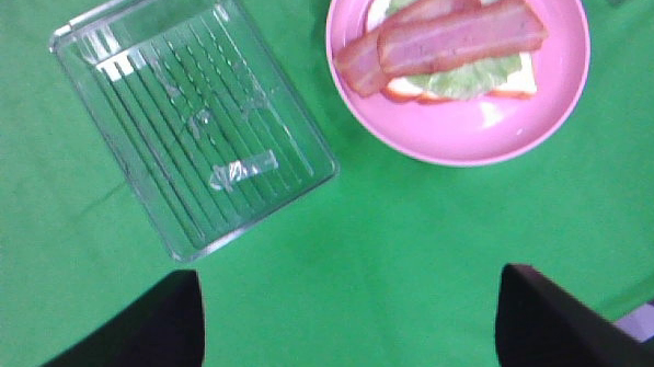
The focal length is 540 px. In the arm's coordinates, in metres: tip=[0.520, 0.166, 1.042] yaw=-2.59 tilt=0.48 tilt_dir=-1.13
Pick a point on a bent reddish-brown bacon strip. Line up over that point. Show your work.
Bent reddish-brown bacon strip: at (505, 27)
Spot straight below the gripper: (317, 247)
Offset right in the picture ≈ 0.147 m
Offset up in the picture ≈ 0.175 m
Picture right, in the arm's axes = (cos(yaw), sin(yaw)) = (cos(-2.59), sin(-2.59)) = (-0.852, -0.524)
Picture up, in the arm's axes = (-sin(yaw), cos(yaw)) = (0.524, -0.852)
Move = offset right · picture right + offset up · picture up = 0.147 · (-0.852, -0.524) + 0.175 · (0.524, -0.852) = (-0.034, -0.226) m
Target = tip + move = (0.520, 0.166) + (-0.034, -0.226) = (0.486, -0.060) m
Length of the move = √((-0.034)² + (-0.226)²) = 0.229 m
Lined up before the move (within 0.02 m)? 0.229 ≥ 0.02, so no
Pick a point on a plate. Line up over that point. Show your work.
Plate: at (485, 129)
Spot straight below the gripper: (317, 247)
Offset right in the picture ≈ 0.137 m
Offset up in the picture ≈ 0.097 m
Picture right, in the arm's axes = (cos(yaw), sin(yaw)) = (cos(-2.59), sin(-2.59)) = (-0.852, -0.524)
Picture up, in the arm's axes = (-sin(yaw), cos(yaw)) = (0.524, -0.852)
Move = offset right · picture right + offset up · picture up = 0.137 · (-0.852, -0.524) + 0.097 · (0.524, -0.852) = (-0.066, -0.154) m
Target = tip + move = (0.520, 0.166) + (-0.066, -0.154) = (0.454, 0.012) m
Length of the move = √((-0.066)² + (-0.154)²) = 0.168 m
Lined up before the move (within 0.02 m)? 0.168 ≥ 0.02, so no
